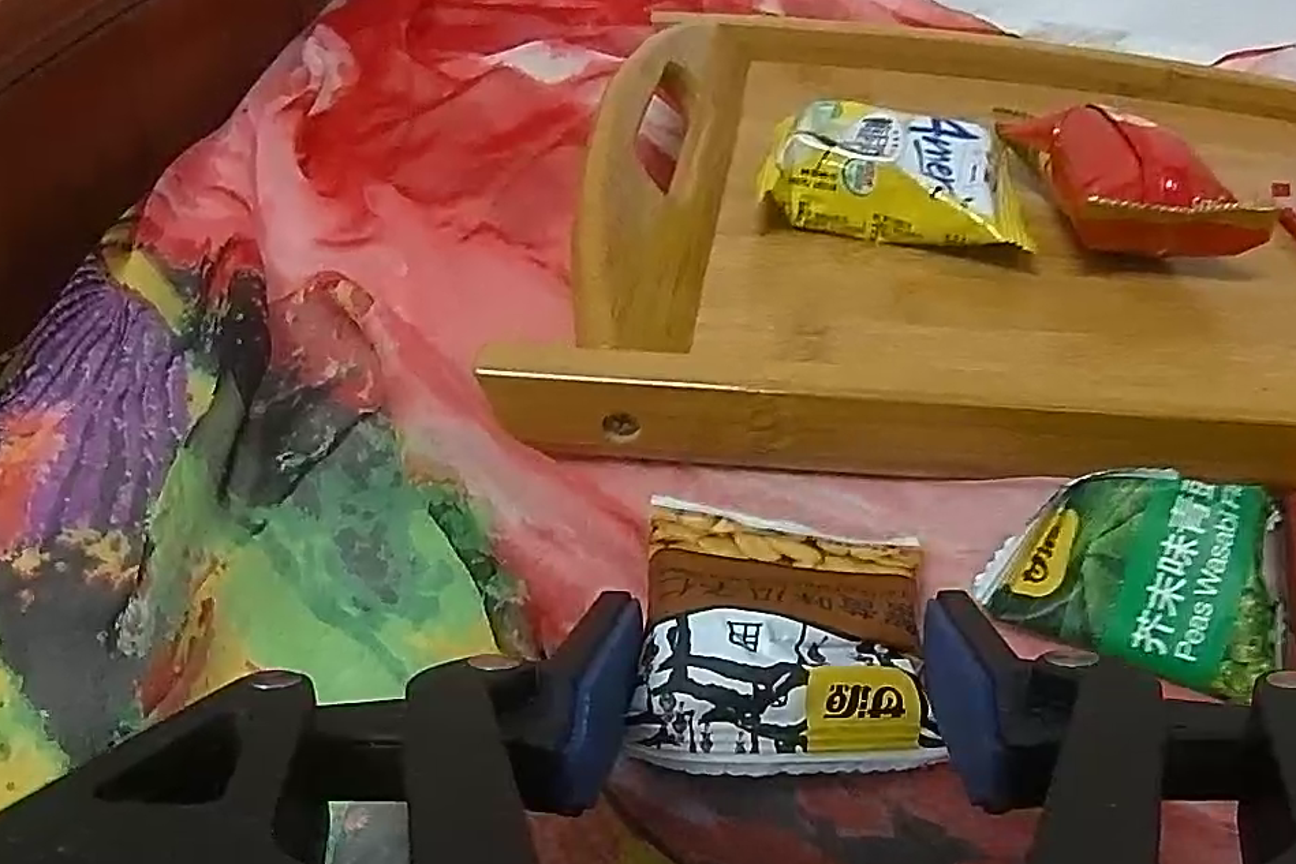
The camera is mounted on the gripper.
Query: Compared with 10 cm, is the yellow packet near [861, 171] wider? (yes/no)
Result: No
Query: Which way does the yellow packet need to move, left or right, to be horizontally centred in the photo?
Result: left
